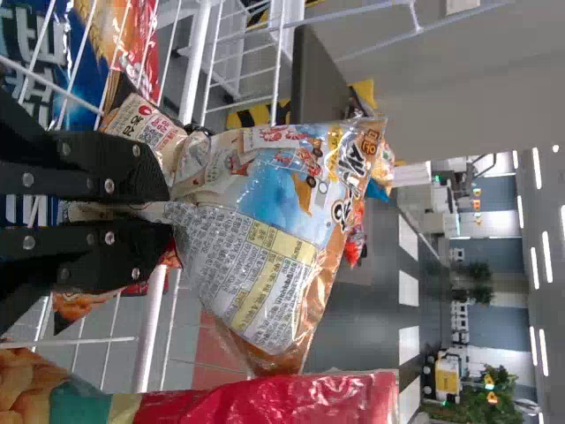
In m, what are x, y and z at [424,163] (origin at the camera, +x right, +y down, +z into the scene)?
(0.851, -0.286, 2.146)

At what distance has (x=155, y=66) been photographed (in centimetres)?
31.9

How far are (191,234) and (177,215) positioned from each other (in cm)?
1.1

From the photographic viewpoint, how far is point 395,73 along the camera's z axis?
147.1 centimetres

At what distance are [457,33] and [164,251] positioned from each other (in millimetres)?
1536

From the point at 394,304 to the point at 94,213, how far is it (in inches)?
206.63

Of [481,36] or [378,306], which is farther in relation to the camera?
[378,306]

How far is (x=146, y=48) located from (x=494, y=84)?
1459 mm

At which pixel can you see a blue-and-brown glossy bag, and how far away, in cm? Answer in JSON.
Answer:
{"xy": [274, 203], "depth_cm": 17.2}

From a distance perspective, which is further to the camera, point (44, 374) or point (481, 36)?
point (481, 36)

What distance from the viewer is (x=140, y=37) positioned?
0.306 meters

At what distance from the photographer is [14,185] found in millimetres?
92

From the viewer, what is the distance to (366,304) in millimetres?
3937

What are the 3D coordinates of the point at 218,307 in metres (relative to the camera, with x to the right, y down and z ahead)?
(-0.033, 0.047, 0.168)

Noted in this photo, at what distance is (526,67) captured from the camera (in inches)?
49.65

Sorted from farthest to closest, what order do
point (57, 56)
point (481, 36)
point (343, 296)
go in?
point (343, 296), point (481, 36), point (57, 56)

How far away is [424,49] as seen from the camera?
139.9 centimetres

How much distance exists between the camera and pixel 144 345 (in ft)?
0.910
